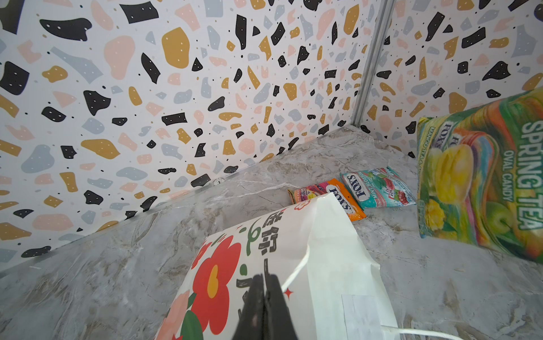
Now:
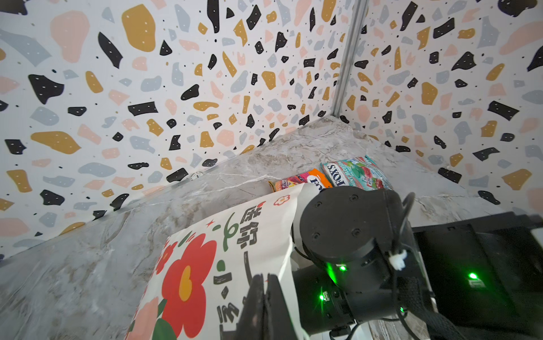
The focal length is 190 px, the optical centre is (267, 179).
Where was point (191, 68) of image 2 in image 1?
[218, 82]
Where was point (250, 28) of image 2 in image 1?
[274, 44]
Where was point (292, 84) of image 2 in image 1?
[313, 94]
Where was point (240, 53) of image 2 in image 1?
[264, 67]
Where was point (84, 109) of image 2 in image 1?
[125, 119]
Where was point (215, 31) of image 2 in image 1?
[242, 48]
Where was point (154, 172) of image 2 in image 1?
[180, 177]
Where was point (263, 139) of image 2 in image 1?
[282, 148]
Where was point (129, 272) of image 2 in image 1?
[156, 269]
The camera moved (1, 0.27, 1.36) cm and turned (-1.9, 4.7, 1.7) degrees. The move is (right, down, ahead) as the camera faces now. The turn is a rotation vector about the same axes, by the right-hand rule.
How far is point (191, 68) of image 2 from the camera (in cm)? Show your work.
Same point in image 1: (218, 82)
Lens distortion: small, but non-square pixels can throw off triangulation
Estimated depth ≈ 43.0 cm
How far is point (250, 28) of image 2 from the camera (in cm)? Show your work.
Same point in image 1: (274, 44)
Lens distortion: small, but non-square pixels can throw off triangulation
Estimated depth ≈ 45.7 cm
